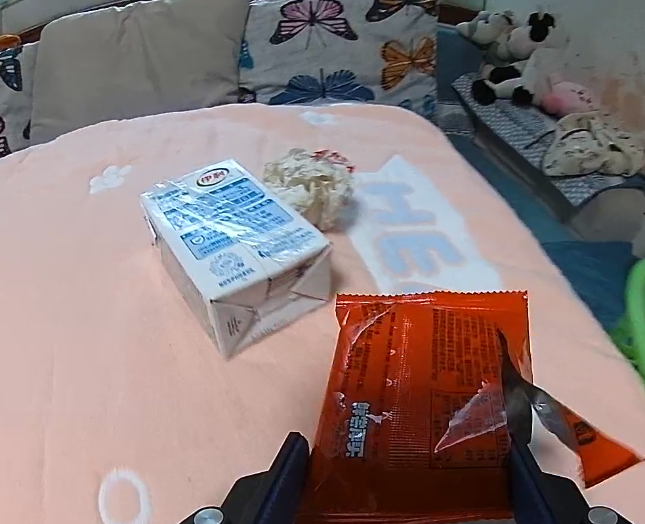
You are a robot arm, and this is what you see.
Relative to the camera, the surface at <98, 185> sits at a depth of 30.9 centimetres.
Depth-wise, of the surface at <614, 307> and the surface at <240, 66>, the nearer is the surface at <614, 307>.
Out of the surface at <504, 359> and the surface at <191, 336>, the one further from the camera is the surface at <191, 336>.
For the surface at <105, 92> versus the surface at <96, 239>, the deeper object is the surface at <105, 92>.
